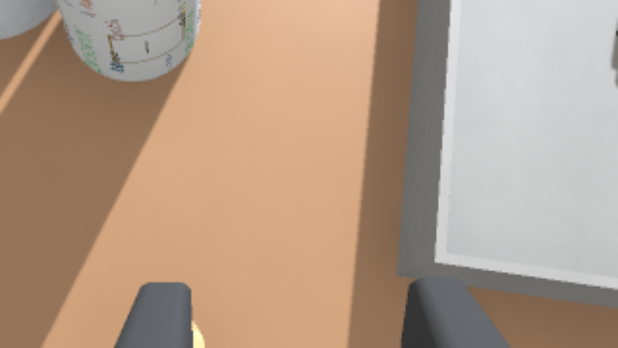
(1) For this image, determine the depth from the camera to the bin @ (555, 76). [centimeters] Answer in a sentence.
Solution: The camera sees the bin @ (555, 76) at a depth of 41.8 centimeters.
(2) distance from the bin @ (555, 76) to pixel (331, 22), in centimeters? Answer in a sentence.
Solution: The distance separating the bin @ (555, 76) and pixel (331, 22) is roughly 11.7 centimeters.
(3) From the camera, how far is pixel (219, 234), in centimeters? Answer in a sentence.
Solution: From where the picture was taken, pixel (219, 234) is about 37.8 centimeters away.
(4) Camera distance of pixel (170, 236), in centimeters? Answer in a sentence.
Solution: The distance between the lens and pixel (170, 236) is 37.4 centimeters.
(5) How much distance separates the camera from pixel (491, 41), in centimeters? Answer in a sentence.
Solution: Measured from the camera, pixel (491, 41) is 41.7 centimeters away.
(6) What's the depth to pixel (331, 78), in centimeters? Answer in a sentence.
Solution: Pixel (331, 78) lies at roughly 40.3 centimeters from the camera.
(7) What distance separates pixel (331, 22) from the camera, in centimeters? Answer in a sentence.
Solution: From the look of it, pixel (331, 22) is 41.0 centimeters from the camera.
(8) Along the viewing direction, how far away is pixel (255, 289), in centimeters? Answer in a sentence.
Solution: The camera sees pixel (255, 289) at a depth of 37.6 centimeters.
